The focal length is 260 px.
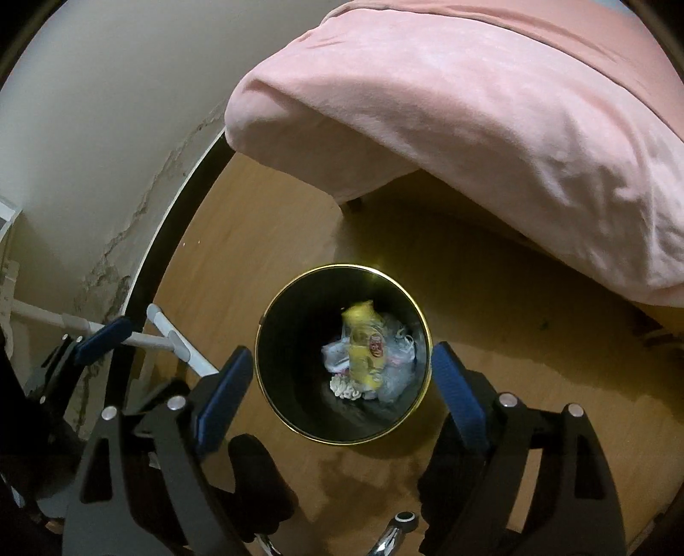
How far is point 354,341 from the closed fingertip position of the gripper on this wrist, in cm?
33.1

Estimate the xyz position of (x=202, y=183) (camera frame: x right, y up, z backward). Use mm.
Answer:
(-534, 367, -839)

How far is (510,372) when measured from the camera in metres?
0.452

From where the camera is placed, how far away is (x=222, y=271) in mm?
729

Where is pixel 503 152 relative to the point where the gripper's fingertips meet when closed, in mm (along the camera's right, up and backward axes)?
(130, 142, -39)

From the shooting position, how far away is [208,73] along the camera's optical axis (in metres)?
0.625

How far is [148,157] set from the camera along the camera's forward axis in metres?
0.604

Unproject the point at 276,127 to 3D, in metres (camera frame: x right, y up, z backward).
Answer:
(-0.076, 0.173, -0.253)

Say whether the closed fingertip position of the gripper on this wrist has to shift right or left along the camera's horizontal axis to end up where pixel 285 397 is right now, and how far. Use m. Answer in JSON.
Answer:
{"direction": "left", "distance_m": 0.089}

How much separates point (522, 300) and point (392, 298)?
0.332m

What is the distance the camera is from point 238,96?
0.815 feet

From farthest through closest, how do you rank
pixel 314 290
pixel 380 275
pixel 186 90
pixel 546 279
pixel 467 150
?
pixel 186 90, pixel 546 279, pixel 314 290, pixel 380 275, pixel 467 150

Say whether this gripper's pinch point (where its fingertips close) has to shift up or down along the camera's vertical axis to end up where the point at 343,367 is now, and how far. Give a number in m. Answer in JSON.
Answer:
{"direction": "down", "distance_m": 0.117}

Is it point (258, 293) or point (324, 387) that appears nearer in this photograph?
point (324, 387)

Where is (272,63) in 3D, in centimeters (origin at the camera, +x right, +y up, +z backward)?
(-8.8, 26.8, -23.2)

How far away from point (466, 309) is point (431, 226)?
0.212 meters

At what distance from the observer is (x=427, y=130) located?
18.8 centimetres

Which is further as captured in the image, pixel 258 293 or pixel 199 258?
pixel 199 258

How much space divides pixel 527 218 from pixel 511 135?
0.096 meters

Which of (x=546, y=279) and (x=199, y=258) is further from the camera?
(x=199, y=258)

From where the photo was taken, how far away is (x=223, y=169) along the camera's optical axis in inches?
34.76

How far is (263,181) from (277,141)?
0.561 m

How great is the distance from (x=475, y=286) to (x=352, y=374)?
0.324 metres

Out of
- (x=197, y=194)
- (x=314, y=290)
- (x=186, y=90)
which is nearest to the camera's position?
(x=314, y=290)

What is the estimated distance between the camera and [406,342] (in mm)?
460

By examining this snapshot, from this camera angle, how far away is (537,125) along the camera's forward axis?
5.55 inches

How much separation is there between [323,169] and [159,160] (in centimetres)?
72.7
